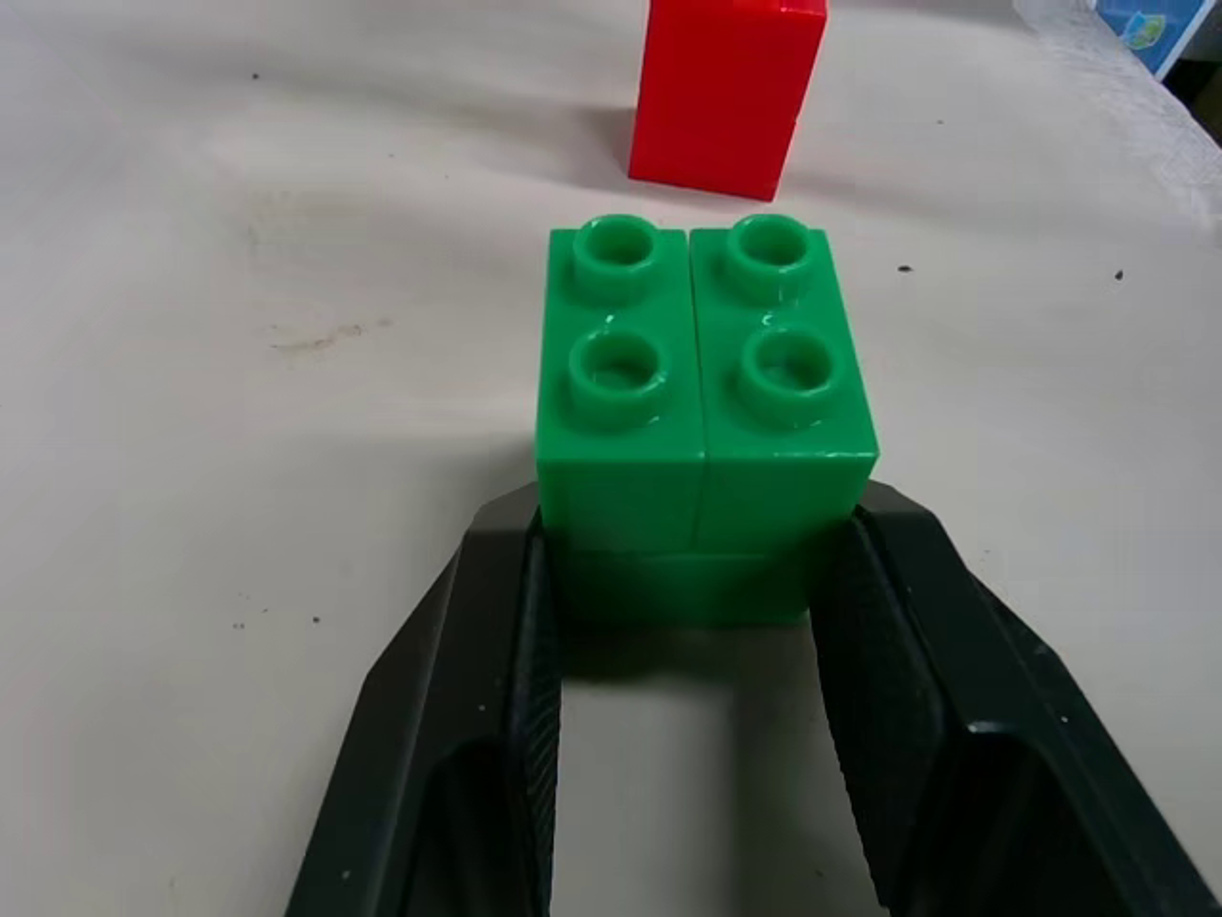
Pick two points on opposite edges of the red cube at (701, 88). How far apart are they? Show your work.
Real span ≈ 3.1 cm
Edges: (641, 81), (802, 102)
Apparent span = √((802 - 641)² + (102 - 81)²) = 162 px
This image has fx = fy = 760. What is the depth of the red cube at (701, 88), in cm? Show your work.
Depth = focal length × real span / apparent span = 760 × 3.1 / 162 = 14.5 cm
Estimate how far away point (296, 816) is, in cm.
7.8
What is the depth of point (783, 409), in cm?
7.2
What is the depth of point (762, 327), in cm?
8.3
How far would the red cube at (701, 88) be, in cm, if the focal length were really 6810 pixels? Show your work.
Depth = focal length × real span / apparent span = 6810 × 3.1 / 162 = 130.3 cm
